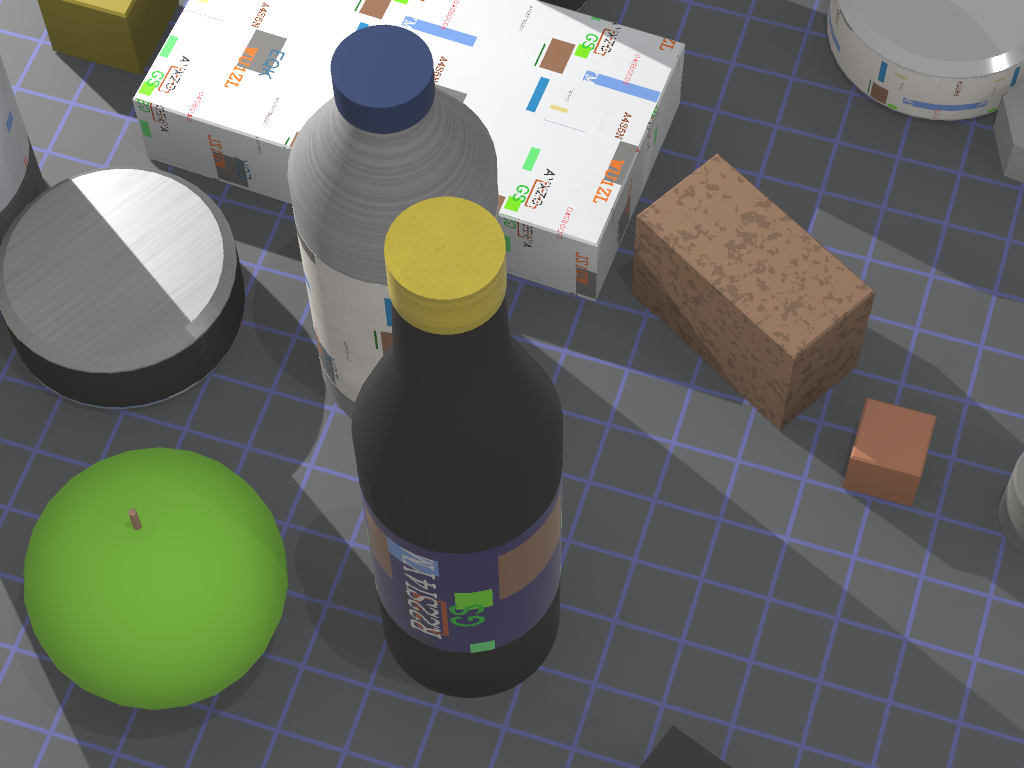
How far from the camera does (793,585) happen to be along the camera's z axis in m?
0.76

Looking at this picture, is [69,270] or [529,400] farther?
[69,270]

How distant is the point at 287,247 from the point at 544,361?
0.11 metres

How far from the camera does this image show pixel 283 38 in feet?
2.70

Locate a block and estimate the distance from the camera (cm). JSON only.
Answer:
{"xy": [889, 452], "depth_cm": 75.4}

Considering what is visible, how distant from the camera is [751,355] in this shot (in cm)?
76.4

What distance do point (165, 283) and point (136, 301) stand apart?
0.01 m

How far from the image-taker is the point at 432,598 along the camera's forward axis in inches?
26.37

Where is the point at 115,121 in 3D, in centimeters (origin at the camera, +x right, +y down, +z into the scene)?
(-15.1, -10.0, 85.3)

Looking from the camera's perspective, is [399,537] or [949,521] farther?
[949,521]

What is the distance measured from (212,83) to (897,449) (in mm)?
279

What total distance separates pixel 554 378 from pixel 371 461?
0.610 feet

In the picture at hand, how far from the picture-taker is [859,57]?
2.747 feet

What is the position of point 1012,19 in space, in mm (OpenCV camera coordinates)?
(185, -135, 827)

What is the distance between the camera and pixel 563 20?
32.48 inches

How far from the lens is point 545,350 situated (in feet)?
2.63

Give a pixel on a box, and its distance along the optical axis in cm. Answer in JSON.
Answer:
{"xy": [501, 58], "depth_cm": 81.7}

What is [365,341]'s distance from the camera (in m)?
0.73

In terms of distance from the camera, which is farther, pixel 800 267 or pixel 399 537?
pixel 800 267
